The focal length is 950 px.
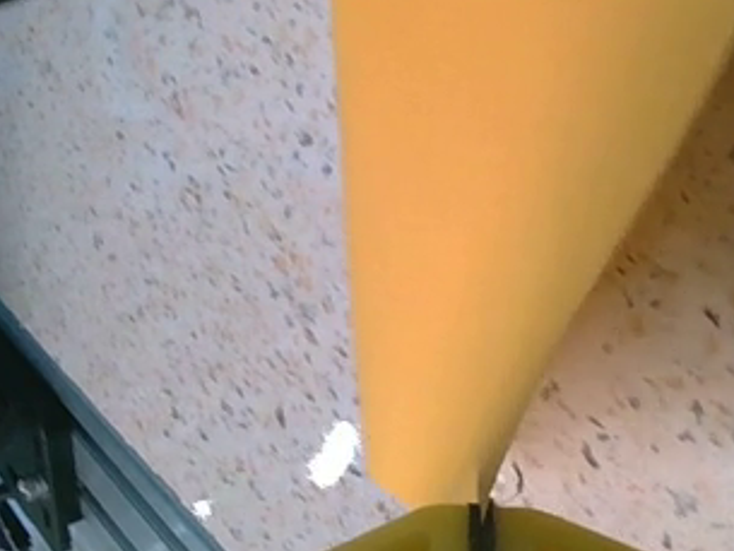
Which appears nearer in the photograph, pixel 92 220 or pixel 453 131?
pixel 453 131

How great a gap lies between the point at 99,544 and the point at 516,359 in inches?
10.74

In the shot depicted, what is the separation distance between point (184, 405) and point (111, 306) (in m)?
0.04

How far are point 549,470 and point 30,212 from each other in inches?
9.51

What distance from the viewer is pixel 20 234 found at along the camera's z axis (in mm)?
357

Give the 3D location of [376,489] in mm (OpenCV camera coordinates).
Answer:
(2, 44, 201)

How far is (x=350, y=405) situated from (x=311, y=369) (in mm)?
13

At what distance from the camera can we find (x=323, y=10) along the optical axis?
170 mm

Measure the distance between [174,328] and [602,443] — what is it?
150 millimetres

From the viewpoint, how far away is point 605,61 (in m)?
0.12

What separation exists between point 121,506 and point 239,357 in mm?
136

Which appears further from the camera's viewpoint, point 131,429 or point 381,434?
point 131,429

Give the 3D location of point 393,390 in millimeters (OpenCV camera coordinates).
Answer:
(5, 22, 181)

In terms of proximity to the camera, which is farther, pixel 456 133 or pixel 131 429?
pixel 131 429

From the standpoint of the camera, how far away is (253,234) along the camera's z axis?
0.21 metres

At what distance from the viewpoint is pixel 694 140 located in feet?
0.38

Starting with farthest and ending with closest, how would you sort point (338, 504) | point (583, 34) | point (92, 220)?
point (92, 220) > point (338, 504) > point (583, 34)

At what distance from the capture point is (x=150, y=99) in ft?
0.78

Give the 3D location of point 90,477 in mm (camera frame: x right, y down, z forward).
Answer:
(-101, 74, 367)

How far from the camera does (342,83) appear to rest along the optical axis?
168mm

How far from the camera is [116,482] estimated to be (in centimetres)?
34.5

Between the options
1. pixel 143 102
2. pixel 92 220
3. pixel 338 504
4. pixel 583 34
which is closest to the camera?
pixel 583 34

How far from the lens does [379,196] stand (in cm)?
16.7
